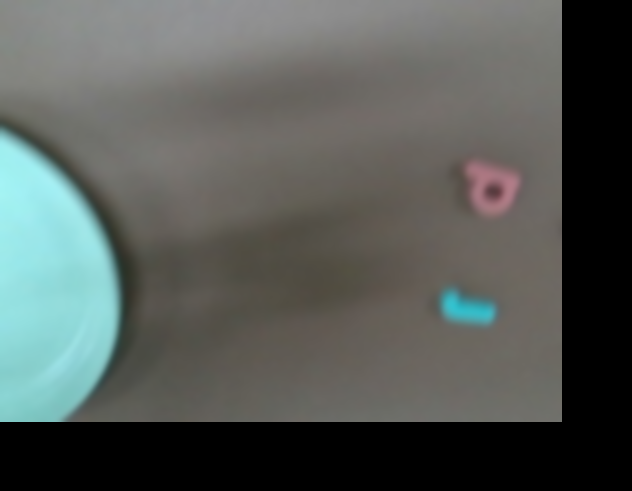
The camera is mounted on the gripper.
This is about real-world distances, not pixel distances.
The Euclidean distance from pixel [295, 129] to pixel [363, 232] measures 7.0 cm.
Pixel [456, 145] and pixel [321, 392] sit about 16.7 cm from each other.
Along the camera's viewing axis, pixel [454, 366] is 37.9 cm out.
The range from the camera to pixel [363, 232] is 35.0 cm.
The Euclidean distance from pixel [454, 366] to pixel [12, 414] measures 26.2 cm.
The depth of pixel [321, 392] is 38.0 cm.
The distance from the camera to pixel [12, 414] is 35.4 cm.
